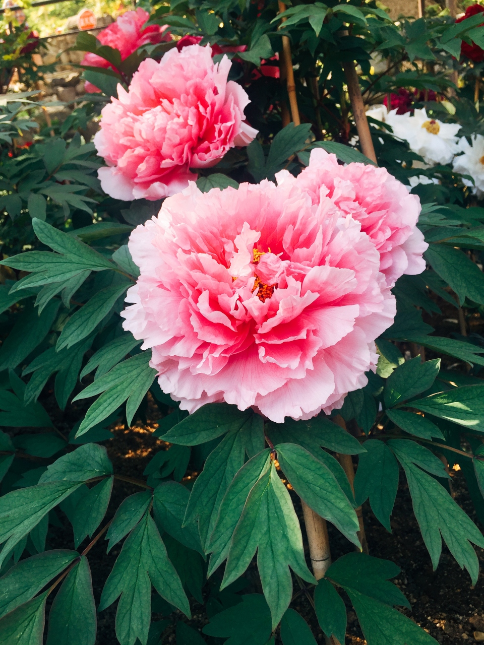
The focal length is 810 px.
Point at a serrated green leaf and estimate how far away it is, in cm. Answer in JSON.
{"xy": [269, 542], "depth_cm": 57.3}
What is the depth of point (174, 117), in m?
0.802
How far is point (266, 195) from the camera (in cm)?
64.1
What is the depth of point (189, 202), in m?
0.642
